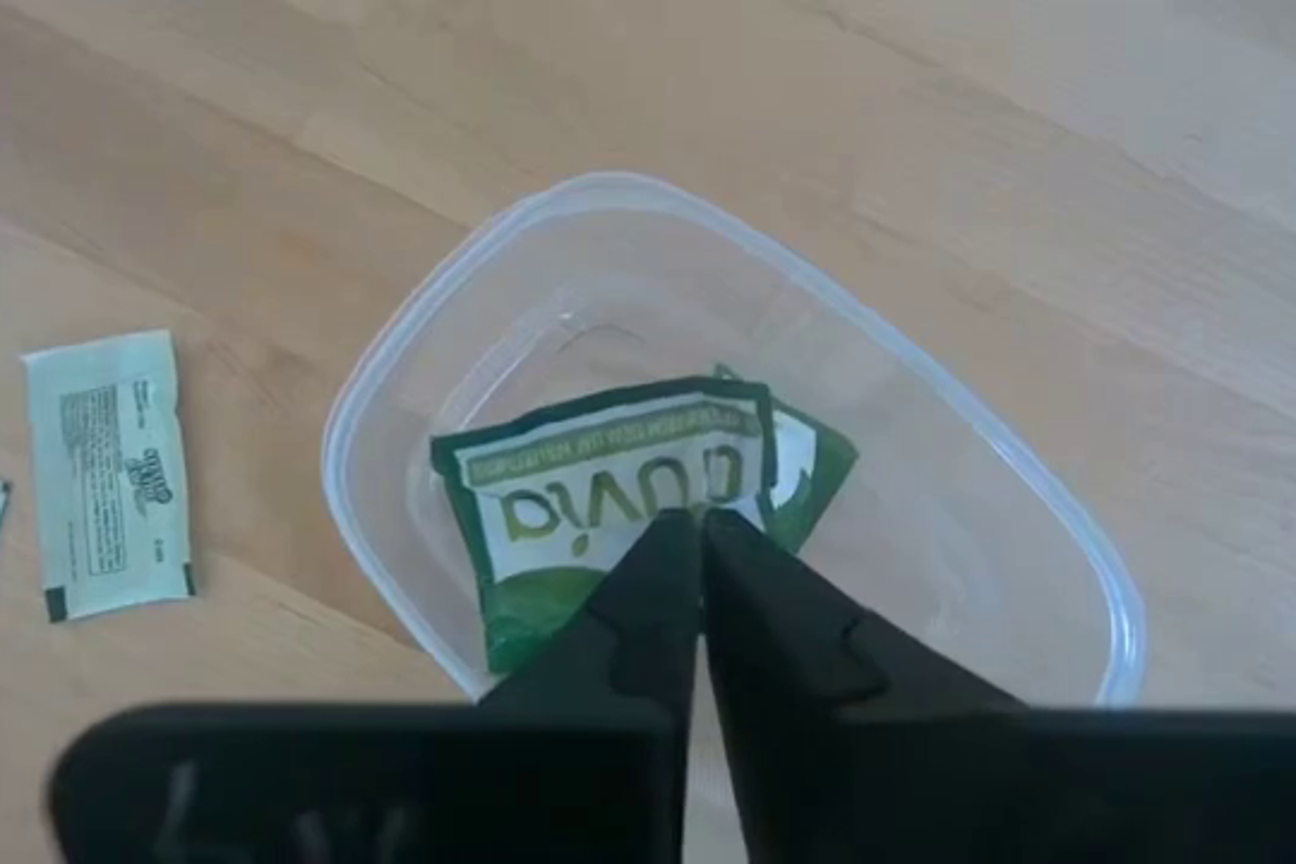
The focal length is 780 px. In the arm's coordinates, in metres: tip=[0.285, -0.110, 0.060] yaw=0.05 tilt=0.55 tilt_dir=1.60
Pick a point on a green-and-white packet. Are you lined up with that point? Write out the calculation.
Green-and-white packet: pixel (606, 519)
Going straight down, the gripper lands at: (667, 569)
Offset right in the image ≈ -0.013 m
Offset up in the image ≈ 0.007 m
Image right, in the arm's axes = (cos(yaw), sin(yaw)) = (cos(0.05), sin(0.05)) = (0.999, 0.050)
Image up, in the arm's axes = (-sin(yaw), cos(yaw)) = (-0.050, 0.999)
Move = offset right × image right + offset up × image up = -0.013 × (0.999, 0.050) + 0.007 × (-0.050, 0.999) = (-0.013, 0.006) m
New position = tip + move = (0.285, -0.110) + (-0.013, 0.006) = (0.272, -0.104) m
Length of the move = √((-0.013)² + 0.006²) = 0.014 m
Lined up (within 0.02 m)? 0.014 < 0.02, so yes
